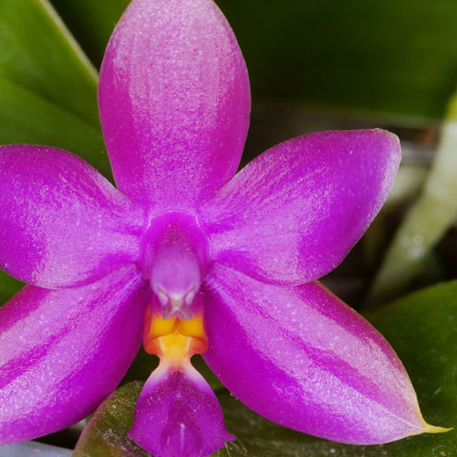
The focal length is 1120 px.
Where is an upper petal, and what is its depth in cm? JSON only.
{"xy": [173, 95], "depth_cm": 11.1}
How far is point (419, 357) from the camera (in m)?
0.128
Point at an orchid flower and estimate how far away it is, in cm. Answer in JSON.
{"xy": [174, 260], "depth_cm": 10.9}
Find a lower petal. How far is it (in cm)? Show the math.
Position in the image: (308, 361)
Edges: (204, 296), (438, 430)
Apparent size = sqrt((438 - 204)**2 + (430 - 296)**2) = 270 px
Real size ~ 2.8 cm
Distance from the camera = focal length * real size / apparent size = 1120 * 2.8 / 270 = 11.6 cm
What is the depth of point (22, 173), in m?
0.111
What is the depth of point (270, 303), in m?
0.116
